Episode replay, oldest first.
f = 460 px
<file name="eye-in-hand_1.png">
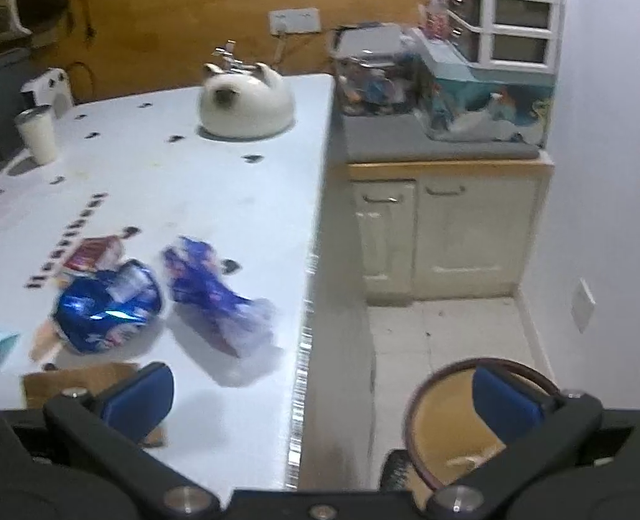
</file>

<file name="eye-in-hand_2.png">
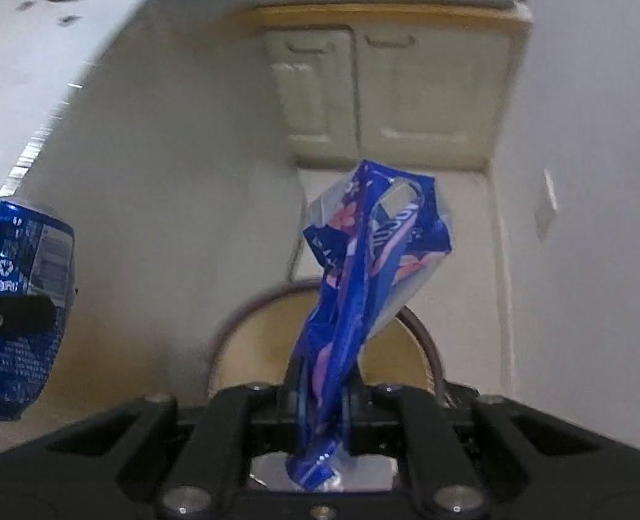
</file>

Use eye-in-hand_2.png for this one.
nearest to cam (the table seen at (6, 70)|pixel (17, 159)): pixel (17, 159)
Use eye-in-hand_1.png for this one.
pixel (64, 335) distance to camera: 38.0 centimetres
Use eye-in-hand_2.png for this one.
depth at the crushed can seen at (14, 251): 17.4 centimetres
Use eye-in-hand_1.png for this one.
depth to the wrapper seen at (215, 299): 36.4 centimetres
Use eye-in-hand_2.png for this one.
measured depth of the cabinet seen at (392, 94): 102.6 centimetres
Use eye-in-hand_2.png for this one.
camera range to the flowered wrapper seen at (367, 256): 12.8 centimetres
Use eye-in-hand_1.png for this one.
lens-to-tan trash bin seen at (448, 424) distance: 71.7 centimetres
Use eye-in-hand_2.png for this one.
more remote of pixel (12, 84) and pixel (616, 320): pixel (616, 320)
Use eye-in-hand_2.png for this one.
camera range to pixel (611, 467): 5.5 centimetres
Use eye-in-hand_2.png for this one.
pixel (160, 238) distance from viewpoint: 53.1 centimetres
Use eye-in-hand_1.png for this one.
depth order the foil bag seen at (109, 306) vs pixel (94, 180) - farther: pixel (94, 180)
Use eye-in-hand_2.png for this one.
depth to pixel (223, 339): 48.0 centimetres
